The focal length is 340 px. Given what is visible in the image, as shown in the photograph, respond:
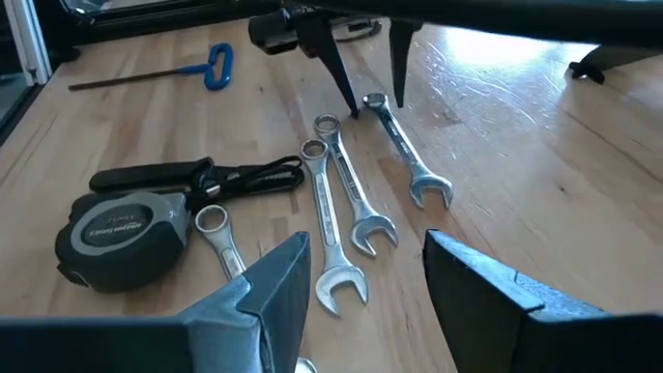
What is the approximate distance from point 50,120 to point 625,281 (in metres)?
0.485

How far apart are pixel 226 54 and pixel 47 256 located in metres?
0.281

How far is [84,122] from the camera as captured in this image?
0.326 m

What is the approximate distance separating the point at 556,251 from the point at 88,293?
278 mm

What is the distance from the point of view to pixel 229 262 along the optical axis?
20.2 cm

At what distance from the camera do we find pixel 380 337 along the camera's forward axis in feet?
0.557

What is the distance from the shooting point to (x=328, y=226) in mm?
218

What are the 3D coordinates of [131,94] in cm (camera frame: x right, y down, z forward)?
(-22.4, -10.1, 35.9)

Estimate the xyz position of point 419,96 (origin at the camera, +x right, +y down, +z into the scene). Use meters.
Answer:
(0.076, -0.087, 0.320)

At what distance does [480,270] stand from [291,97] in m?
0.290

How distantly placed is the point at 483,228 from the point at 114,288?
0.219 m

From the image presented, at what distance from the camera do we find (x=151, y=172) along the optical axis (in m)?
0.255

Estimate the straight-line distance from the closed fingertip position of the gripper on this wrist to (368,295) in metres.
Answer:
0.086

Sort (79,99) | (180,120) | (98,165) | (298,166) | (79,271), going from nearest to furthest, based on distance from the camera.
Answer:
(79,271) < (298,166) < (98,165) < (180,120) < (79,99)

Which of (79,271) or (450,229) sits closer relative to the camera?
(79,271)

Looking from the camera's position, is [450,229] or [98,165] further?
[98,165]

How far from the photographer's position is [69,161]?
28.6cm

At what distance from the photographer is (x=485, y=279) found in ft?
0.232

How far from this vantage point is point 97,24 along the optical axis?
462mm

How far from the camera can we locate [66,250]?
177 mm

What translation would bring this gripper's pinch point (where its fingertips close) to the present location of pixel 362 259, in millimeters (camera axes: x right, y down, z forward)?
(3, 24, 92)

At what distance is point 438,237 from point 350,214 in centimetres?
13.0

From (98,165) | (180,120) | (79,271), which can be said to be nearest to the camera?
(79,271)

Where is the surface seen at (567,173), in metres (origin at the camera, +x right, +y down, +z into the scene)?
(0.164, -0.011, 0.239)

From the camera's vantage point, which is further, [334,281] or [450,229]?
[450,229]

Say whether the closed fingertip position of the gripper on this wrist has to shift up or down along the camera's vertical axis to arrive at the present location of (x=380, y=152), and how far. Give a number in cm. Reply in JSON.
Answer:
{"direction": "up", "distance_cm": 4.7}

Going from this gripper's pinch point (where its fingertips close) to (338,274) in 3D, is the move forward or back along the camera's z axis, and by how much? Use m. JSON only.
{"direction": "forward", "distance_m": 0.083}
